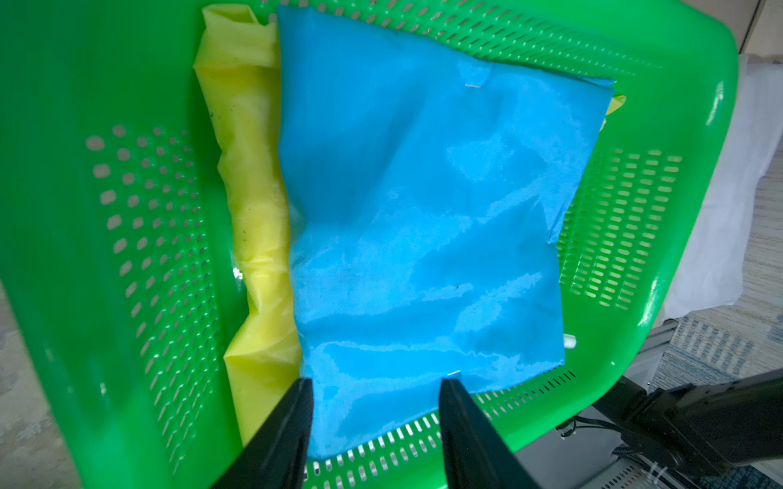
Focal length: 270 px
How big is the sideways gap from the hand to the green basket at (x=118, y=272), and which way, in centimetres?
From here, 8.7 centimetres left.
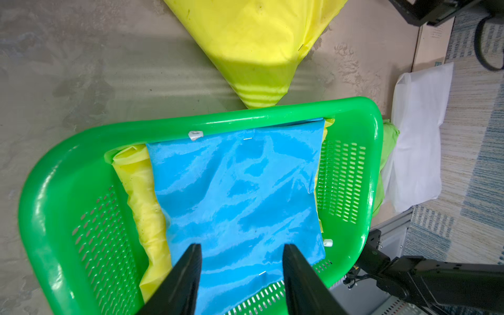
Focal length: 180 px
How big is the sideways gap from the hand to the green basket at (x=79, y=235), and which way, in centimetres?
From here, 12.5 centimetres left.
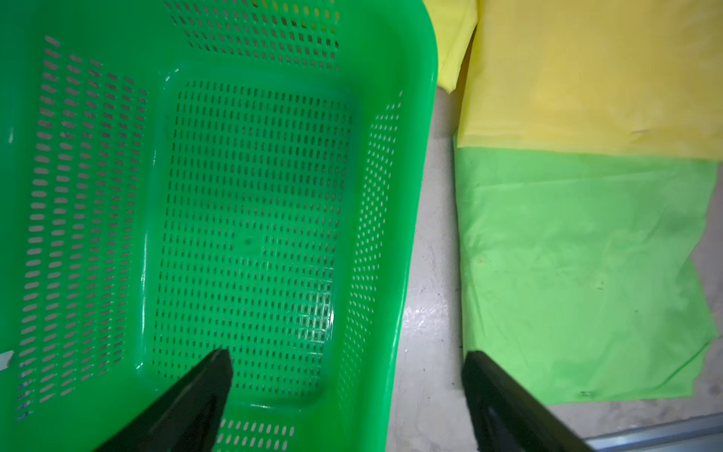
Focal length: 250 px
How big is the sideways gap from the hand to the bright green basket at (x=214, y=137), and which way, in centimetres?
From here, 12.5 centimetres left.
